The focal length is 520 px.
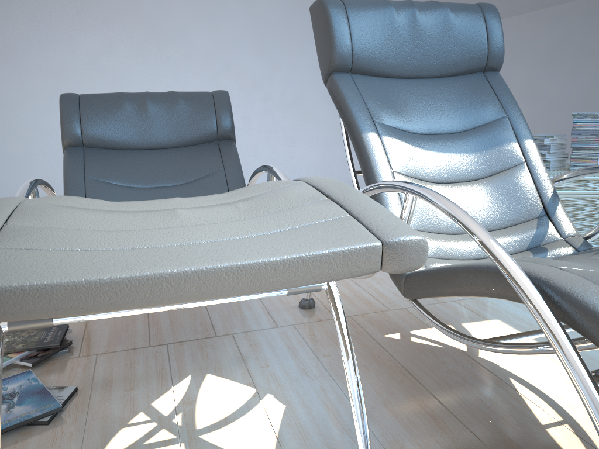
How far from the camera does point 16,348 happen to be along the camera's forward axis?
6.01ft

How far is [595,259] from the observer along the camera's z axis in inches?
46.5

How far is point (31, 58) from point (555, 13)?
368 centimetres

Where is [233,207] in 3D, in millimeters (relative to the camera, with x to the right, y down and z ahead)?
(-120, -30, 935)

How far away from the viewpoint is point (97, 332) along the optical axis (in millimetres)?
2089

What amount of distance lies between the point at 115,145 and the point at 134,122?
0.13m

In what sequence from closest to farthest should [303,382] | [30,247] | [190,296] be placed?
1. [190,296]
2. [30,247]
3. [303,382]

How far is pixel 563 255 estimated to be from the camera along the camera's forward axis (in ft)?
5.36

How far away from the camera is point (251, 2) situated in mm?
4010

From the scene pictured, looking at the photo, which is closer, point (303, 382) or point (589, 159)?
point (303, 382)

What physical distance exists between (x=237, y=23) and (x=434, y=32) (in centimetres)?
244

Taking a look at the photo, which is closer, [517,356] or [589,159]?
[517,356]

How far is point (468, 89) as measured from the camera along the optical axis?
1.96 meters

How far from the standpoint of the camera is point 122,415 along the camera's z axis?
151 centimetres

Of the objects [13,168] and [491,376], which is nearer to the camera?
[491,376]

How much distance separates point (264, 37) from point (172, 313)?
2622 mm

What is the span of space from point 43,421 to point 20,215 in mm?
913

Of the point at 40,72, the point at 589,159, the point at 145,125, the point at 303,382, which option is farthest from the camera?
the point at 40,72

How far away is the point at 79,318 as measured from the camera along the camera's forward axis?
115 cm

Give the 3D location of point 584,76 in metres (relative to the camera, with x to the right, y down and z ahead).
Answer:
(1.89, -0.98, 3.43)

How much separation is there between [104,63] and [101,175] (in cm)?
214

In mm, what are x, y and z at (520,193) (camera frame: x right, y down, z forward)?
(752, -106, 1761)

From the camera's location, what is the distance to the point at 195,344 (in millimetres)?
1959
